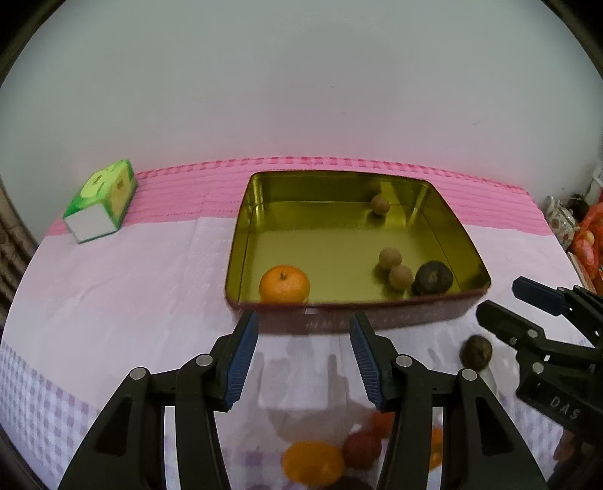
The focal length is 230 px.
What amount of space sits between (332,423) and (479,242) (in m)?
0.303

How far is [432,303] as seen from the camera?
15.7cm

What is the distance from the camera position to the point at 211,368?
71 mm

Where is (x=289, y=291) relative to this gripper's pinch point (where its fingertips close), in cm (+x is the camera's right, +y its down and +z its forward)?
(-1.0, -0.6, 4.7)

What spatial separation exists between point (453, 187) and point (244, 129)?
1.264 feet

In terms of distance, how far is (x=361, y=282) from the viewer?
220mm

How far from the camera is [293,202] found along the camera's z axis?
29.4 centimetres

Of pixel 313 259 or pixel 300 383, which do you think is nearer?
pixel 300 383

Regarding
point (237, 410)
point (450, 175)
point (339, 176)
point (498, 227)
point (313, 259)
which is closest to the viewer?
point (237, 410)

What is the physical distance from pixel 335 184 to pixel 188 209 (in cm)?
20.0

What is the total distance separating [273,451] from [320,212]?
259 mm

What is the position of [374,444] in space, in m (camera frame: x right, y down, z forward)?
(0.047, 0.123, 0.107)

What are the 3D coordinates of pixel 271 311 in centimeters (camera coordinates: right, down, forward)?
(-2.1, 3.8, 15.2)

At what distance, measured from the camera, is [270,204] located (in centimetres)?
29.2

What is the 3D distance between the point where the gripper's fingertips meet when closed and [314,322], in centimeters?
3.8

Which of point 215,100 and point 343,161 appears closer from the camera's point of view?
point 215,100

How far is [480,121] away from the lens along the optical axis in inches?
11.80

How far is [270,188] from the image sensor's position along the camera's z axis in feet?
0.902

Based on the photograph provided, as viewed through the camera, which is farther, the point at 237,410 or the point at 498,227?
the point at 498,227

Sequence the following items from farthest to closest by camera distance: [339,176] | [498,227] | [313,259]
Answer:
[498,227], [339,176], [313,259]

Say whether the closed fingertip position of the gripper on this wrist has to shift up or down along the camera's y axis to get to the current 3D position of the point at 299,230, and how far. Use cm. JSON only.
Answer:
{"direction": "up", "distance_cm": 6.2}

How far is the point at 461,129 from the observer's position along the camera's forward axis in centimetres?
32.1

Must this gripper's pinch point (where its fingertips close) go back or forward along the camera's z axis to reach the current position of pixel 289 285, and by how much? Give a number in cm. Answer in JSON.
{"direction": "forward", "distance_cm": 4.8}

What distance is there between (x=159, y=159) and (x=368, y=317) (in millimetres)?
440

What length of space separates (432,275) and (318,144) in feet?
0.934

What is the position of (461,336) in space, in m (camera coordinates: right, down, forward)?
(0.156, 0.080, 0.178)

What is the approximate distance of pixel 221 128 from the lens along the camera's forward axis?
332 millimetres
